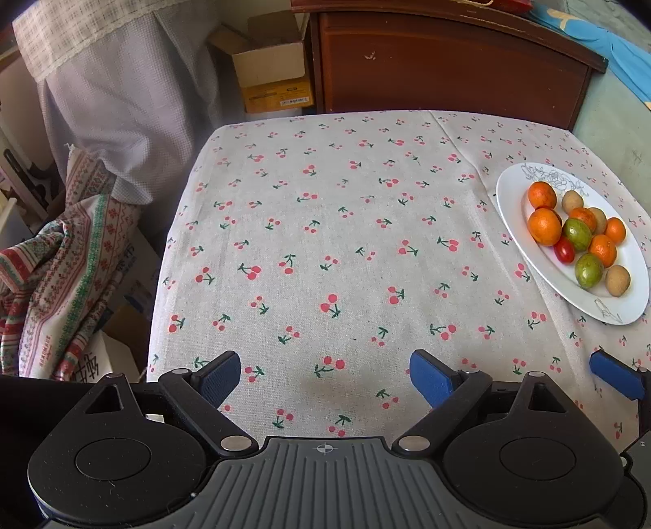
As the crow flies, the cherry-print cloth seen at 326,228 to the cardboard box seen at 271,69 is 15 in.
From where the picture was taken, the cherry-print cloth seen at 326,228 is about 9 in away.
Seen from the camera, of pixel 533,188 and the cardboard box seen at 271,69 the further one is the cardboard box seen at 271,69.
